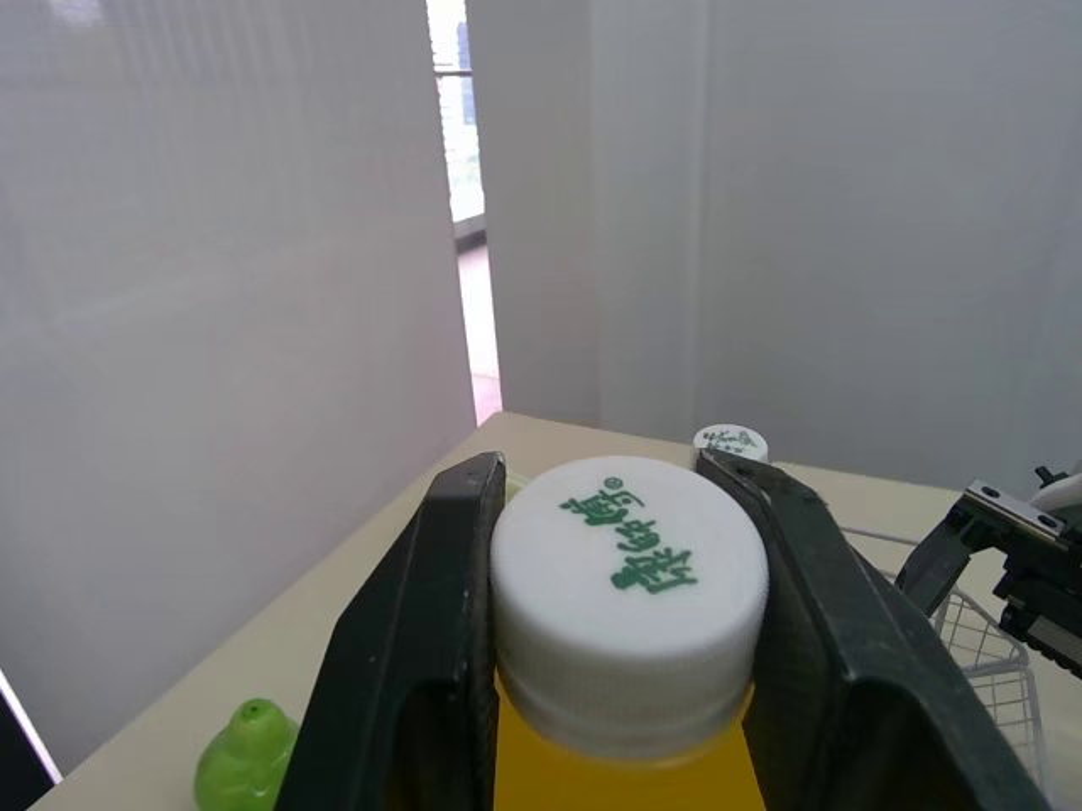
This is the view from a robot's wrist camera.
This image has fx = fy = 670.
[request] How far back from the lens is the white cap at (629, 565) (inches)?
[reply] 2.8
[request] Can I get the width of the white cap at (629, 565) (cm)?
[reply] 2.8
